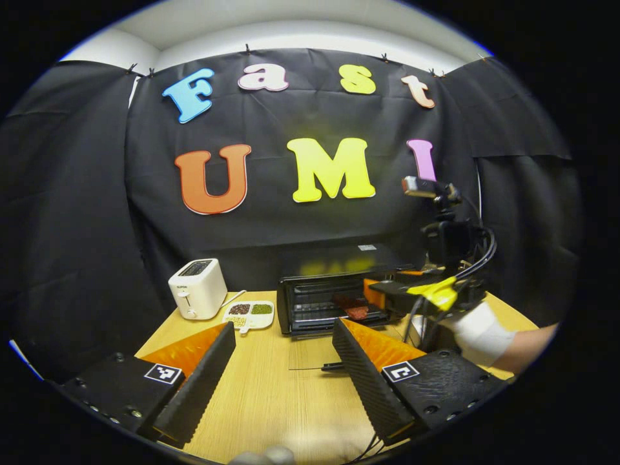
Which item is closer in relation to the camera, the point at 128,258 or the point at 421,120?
the point at 128,258

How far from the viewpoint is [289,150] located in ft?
2.37

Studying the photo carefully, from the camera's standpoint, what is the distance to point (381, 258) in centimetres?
49.6

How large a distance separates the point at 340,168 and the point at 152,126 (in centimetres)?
81.7

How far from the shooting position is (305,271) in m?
0.45

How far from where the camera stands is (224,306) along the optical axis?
578 millimetres

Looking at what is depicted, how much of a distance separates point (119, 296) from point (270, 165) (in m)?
0.82

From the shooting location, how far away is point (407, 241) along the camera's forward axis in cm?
84.0

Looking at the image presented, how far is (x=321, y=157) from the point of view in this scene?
0.75m

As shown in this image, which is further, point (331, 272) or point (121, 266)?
point (121, 266)

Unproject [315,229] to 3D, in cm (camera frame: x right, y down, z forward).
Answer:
(2.1, -1.2, 77.3)

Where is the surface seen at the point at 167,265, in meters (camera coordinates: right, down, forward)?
(-0.580, 0.152, 0.691)

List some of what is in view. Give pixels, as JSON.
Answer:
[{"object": "cable", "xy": [372, 443]}, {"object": "wooden table", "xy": [268, 394]}]

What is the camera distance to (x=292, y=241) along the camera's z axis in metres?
0.76

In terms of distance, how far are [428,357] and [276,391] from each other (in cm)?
36.0

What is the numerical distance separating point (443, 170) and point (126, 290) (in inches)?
59.03

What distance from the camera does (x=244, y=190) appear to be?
711 millimetres

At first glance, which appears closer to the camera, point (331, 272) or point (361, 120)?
point (331, 272)
